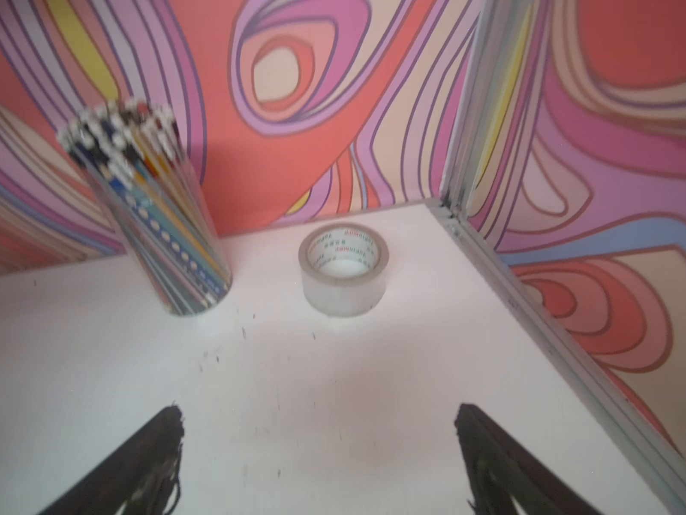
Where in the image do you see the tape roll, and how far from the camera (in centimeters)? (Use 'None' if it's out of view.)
[342, 267], 36.3 cm
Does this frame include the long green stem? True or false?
False
